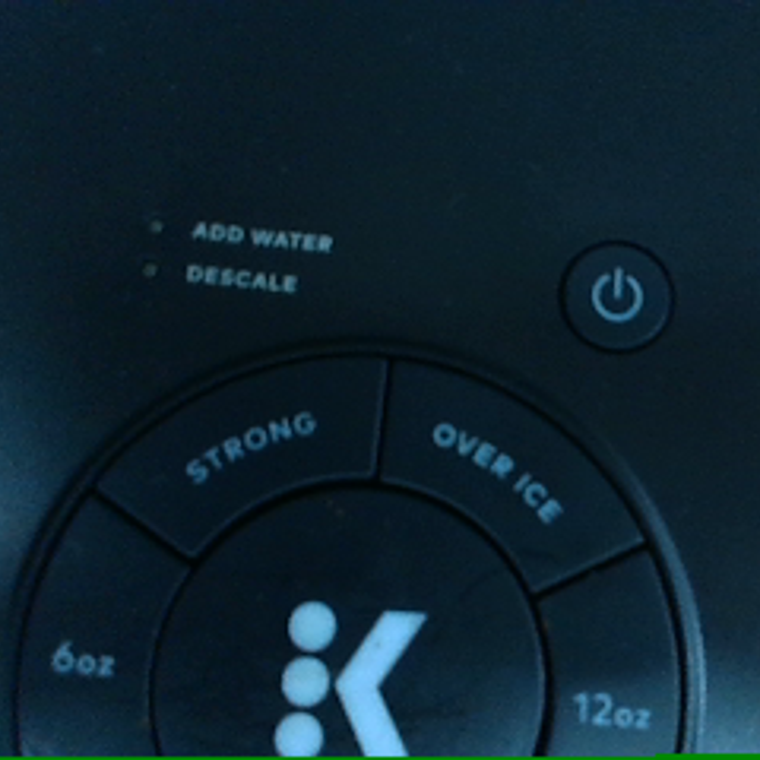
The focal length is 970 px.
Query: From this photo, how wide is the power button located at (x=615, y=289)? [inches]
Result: The real width of the power button located at (x=615, y=289) is roughly 0.4 inches.
